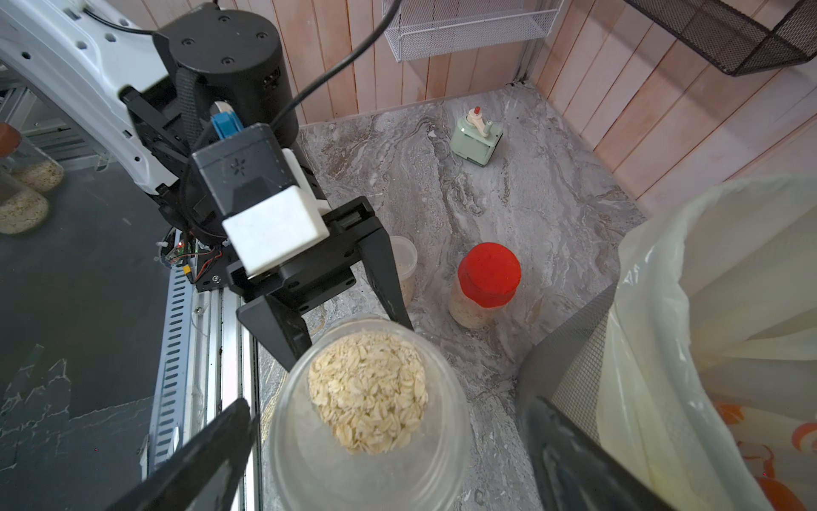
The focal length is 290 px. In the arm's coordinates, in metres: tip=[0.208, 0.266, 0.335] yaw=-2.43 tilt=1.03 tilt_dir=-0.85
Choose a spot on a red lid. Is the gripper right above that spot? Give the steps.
Red lid: at (489, 272)
Going straight down, the gripper lands at: (394, 438)
Offset right in the picture: about 0.109 m
Offset up in the picture: about 0.153 m
Picture right, in the arm's axes = (cos(yaw), sin(yaw)) = (cos(-2.43), sin(-2.43)) = (-0.757, -0.653)
Picture up, in the arm's axes = (-sin(yaw), cos(yaw)) = (0.653, -0.757)
Move = offset right * picture right + offset up * picture up = 0.109 * (-0.757, -0.653) + 0.153 * (0.653, -0.757) = (0.017, -0.187) m
Target = tip + move = (0.208, 0.266) + (0.017, -0.187) = (0.225, 0.079) m
Length of the move = sqrt(0.017^2 + (-0.187)^2) = 0.188 m
Lined up (within 0.02 m)? 0.188 >= 0.02, so no
